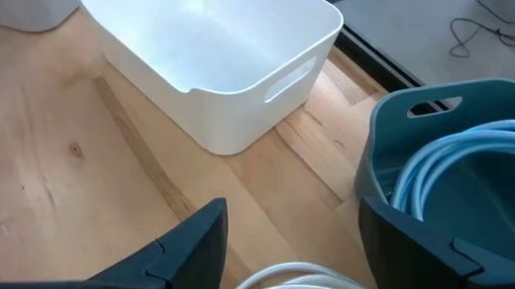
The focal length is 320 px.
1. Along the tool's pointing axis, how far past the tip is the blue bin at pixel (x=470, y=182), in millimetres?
148 millimetres
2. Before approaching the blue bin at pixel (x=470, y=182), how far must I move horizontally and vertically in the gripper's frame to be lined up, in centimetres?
right: 15.6 centimetres, down: 5.5 centimetres
